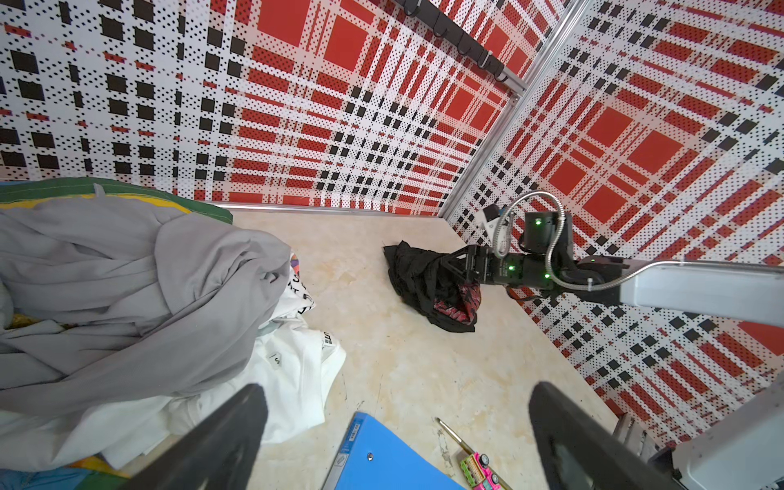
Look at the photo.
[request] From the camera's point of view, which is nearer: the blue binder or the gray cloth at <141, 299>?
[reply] The gray cloth.
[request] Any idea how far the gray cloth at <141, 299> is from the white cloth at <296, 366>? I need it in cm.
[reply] 17.6 centimeters.
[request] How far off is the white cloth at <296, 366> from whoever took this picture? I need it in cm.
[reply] 35.3 centimeters.
